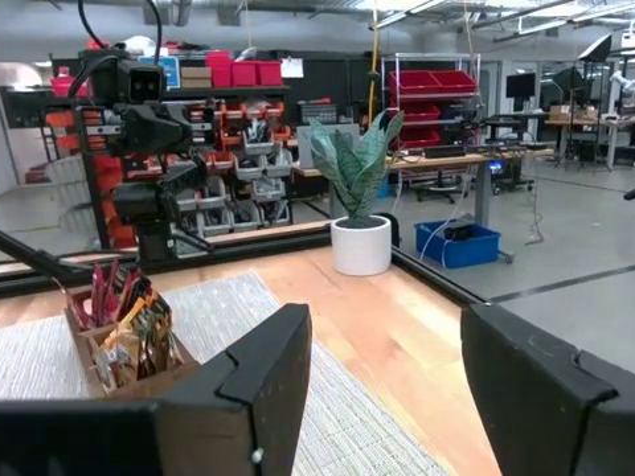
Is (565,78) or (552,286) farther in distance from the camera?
(565,78)

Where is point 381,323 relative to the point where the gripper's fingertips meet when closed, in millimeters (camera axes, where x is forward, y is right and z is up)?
(412, 61, -86)

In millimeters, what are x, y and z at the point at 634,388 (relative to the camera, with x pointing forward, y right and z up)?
(59, 46, -22)

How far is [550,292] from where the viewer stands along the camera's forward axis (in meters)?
2.548

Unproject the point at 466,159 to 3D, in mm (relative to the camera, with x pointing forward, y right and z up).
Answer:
(2940, 1048, 553)

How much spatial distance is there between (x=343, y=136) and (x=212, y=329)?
0.326 m

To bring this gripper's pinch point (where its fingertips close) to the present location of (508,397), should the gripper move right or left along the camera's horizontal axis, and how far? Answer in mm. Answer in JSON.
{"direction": "right", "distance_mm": 18}

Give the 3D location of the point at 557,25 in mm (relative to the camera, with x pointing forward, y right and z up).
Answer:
(5123, 3005, 2659)

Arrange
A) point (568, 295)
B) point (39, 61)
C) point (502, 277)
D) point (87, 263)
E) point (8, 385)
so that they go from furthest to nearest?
point (39, 61)
point (502, 277)
point (568, 295)
point (87, 263)
point (8, 385)

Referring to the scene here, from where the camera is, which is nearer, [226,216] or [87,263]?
[87,263]

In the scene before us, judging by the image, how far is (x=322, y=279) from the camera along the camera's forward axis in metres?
0.667

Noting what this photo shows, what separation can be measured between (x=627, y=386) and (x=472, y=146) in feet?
11.373

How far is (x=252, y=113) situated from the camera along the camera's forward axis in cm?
254.1

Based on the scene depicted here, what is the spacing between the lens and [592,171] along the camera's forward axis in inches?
206.27

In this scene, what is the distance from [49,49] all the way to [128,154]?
5461 millimetres

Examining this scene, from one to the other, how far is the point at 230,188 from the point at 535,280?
2060 millimetres

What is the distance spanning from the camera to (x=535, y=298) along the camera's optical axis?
98.79 inches

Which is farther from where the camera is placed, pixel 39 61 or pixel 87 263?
pixel 39 61

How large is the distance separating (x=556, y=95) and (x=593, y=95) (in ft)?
1.423

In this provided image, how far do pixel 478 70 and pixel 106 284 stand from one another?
5.444 metres

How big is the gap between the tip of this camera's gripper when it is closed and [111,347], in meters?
0.377

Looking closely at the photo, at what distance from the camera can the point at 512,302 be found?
2.475 metres

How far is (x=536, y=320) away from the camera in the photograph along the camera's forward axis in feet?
7.408

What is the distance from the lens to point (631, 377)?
0.062 metres

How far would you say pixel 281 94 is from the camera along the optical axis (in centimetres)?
263.8

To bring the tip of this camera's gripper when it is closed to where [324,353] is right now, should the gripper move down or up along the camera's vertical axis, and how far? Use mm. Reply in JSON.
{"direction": "down", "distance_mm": 107}

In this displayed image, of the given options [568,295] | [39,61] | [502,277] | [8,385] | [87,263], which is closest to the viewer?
[8,385]
